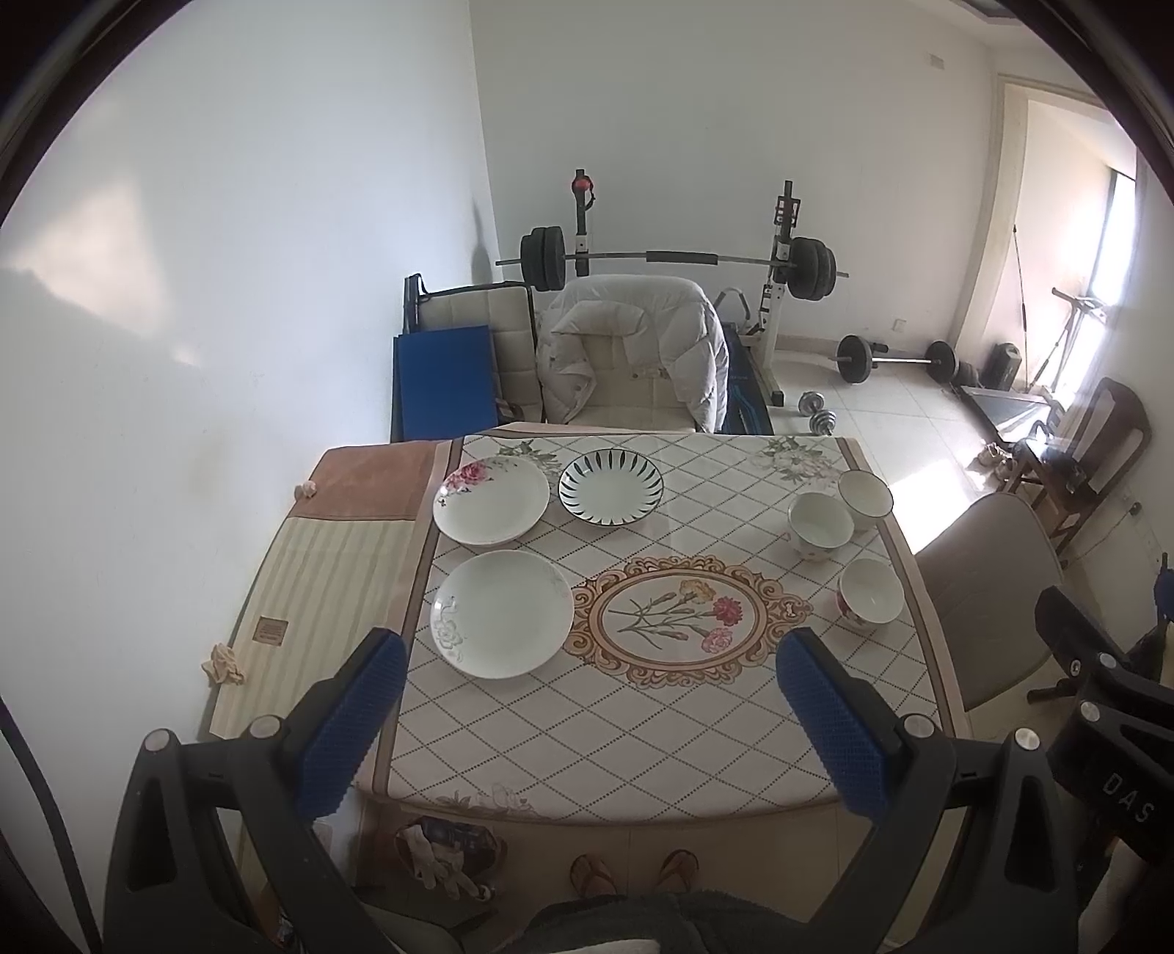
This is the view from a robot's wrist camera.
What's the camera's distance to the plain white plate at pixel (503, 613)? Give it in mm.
638 mm

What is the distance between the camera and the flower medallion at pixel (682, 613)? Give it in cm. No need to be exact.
63 cm

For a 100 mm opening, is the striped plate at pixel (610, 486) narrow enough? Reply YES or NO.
NO

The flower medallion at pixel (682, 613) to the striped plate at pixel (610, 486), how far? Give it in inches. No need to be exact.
11 in

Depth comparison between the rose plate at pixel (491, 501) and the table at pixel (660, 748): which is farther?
the rose plate

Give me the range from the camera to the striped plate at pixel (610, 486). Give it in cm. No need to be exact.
80 cm

